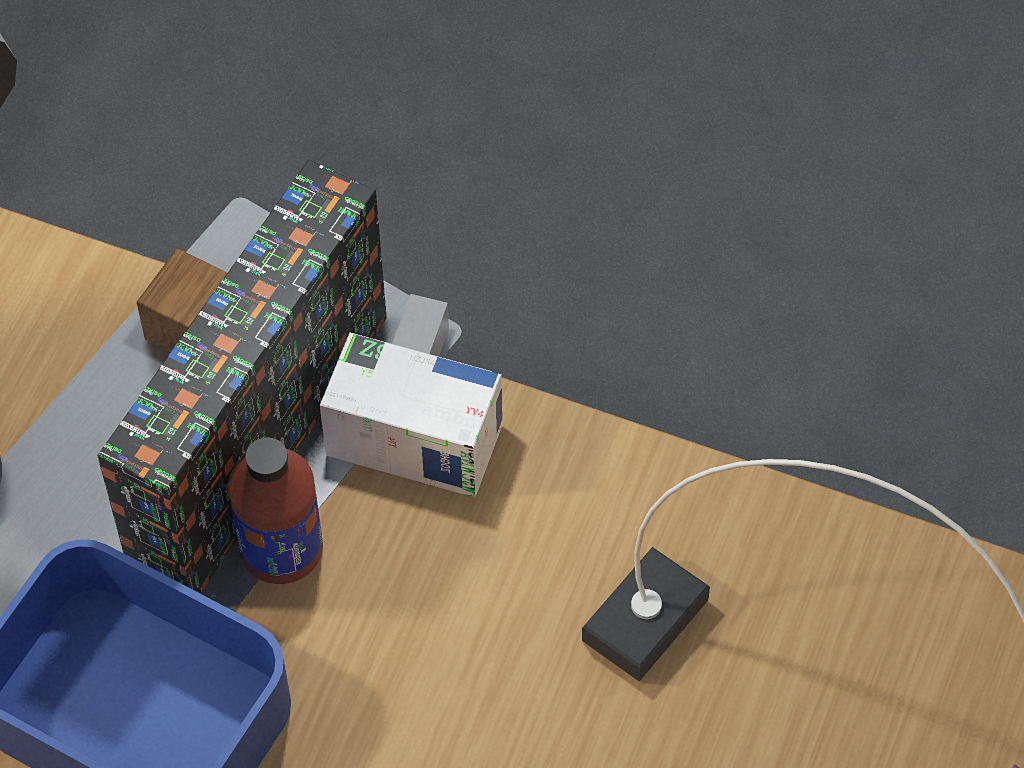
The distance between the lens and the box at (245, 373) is 211 centimetres.
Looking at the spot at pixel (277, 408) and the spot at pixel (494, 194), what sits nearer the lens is the spot at pixel (277, 408).
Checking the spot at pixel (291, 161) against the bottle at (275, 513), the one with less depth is the bottle at (275, 513).
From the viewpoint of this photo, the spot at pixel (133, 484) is 209 centimetres away.
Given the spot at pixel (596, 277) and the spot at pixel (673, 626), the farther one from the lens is the spot at pixel (596, 277).
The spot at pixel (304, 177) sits 220 centimetres from the camera.
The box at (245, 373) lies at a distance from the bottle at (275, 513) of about 11 centimetres.
